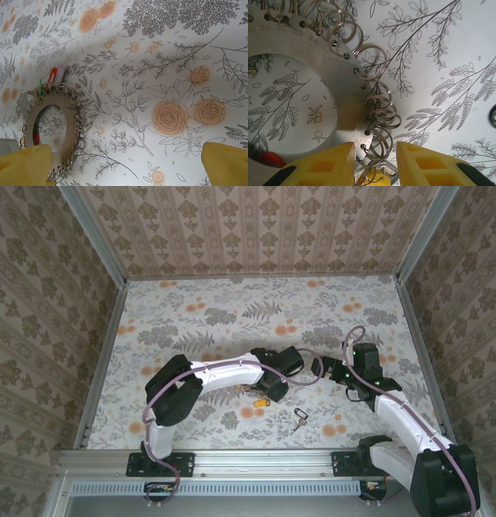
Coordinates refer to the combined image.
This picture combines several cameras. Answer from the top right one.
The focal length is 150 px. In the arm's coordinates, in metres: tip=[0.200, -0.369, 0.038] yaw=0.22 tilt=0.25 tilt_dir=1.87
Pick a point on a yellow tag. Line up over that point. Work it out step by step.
Yellow tag: pixel (377, 179)
Spot straight below the gripper: (376, 132)
Gap right in the picture ≈ 0.001 m
Gap up in the picture ≈ -0.040 m
Picture right, in the arm's axes = (cos(yaw), sin(yaw)) = (cos(0.22), sin(0.22)) = (0.976, 0.218)
Picture up, in the arm's axes = (-sin(yaw), cos(yaw)) = (-0.218, 0.976)
Move = gap right · picture right + gap up · picture up = 0.001 · (0.976, 0.218) + (-0.040) · (-0.218, 0.976) = (0.010, -0.039) m
Goal = tip + move = (0.200, -0.369) + (0.010, -0.039) = (0.210, -0.408) m
Distance to move = √(0.010² + (-0.039)²) = 0.040 m
Lined up before the move (within 0.02 m)? 0.040 ≥ 0.02, so no
